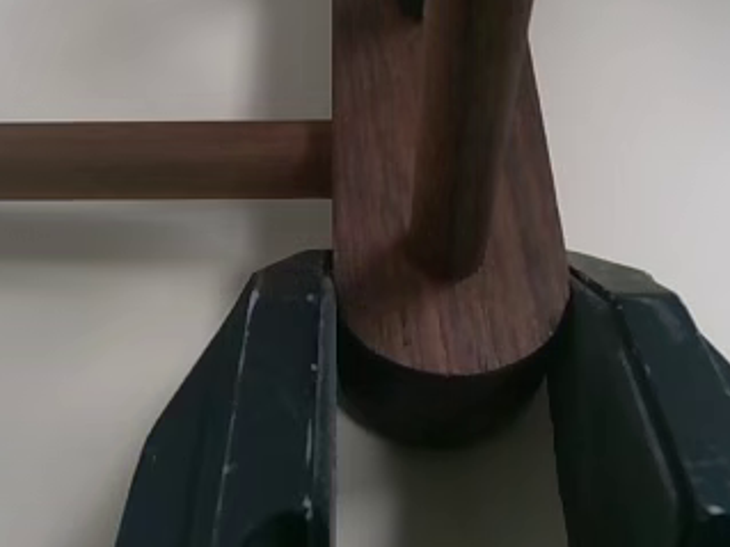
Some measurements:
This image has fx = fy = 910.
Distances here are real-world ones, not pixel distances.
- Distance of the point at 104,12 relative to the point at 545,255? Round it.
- 3 inches
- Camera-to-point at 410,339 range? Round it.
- 3 inches
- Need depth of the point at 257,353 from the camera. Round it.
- 3 inches
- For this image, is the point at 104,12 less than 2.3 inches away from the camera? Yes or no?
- no
